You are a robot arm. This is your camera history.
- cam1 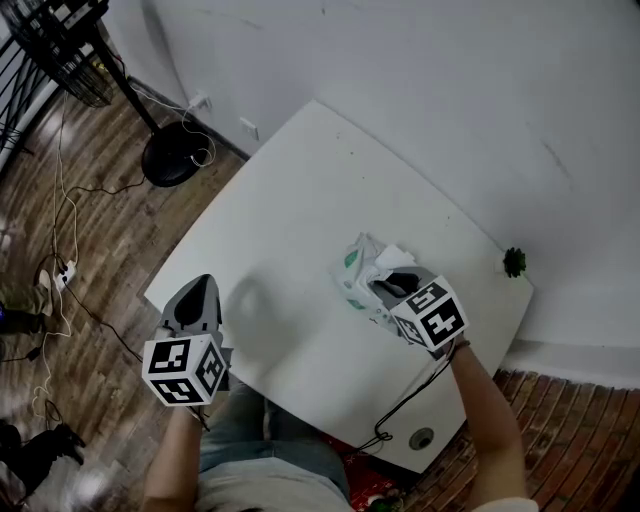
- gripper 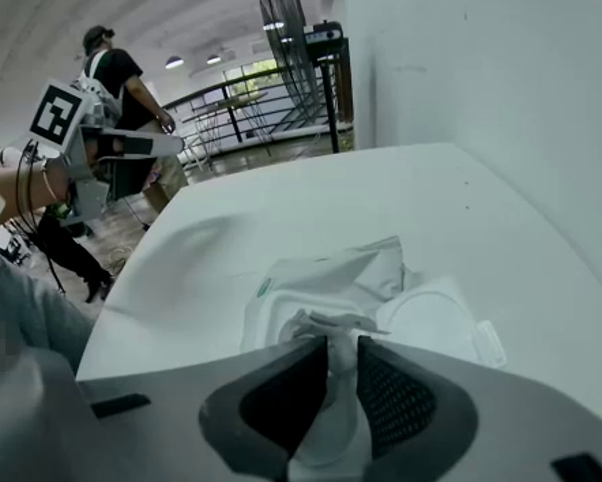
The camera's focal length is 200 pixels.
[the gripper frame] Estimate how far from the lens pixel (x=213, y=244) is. 26.0 centimeters
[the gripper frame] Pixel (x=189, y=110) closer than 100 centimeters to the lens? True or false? false
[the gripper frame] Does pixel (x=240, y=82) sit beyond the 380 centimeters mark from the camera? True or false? false
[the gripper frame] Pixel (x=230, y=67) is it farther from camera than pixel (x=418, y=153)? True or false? true
